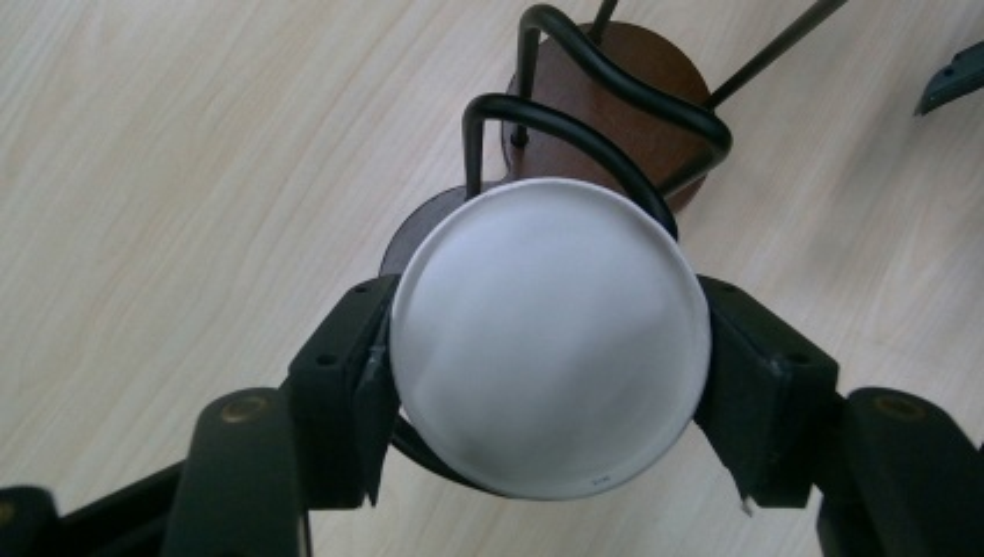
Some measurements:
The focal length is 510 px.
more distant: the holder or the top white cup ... the holder
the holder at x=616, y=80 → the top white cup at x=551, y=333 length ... 7.7 centimetres
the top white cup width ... 5.2 centimetres
